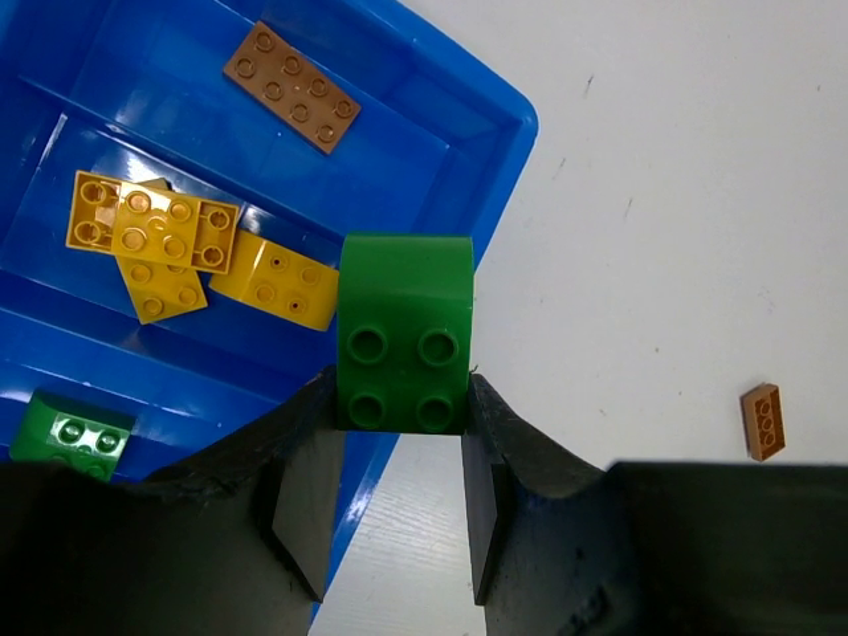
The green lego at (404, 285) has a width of 3.1 cm.
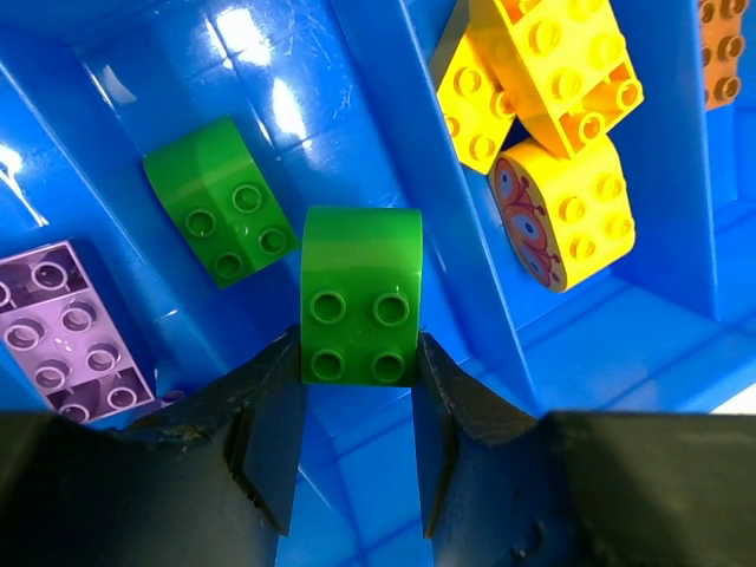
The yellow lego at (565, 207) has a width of 4.7 cm.
